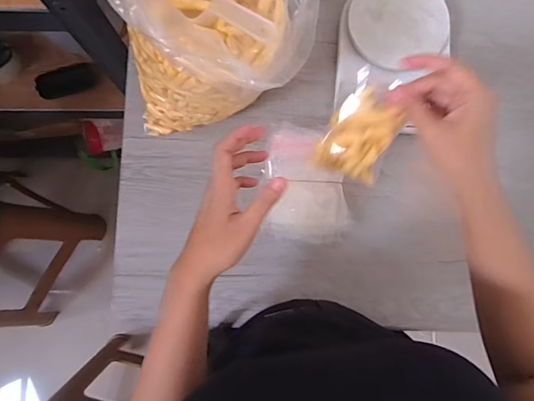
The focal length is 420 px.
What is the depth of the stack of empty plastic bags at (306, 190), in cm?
55.1
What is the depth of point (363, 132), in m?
0.379
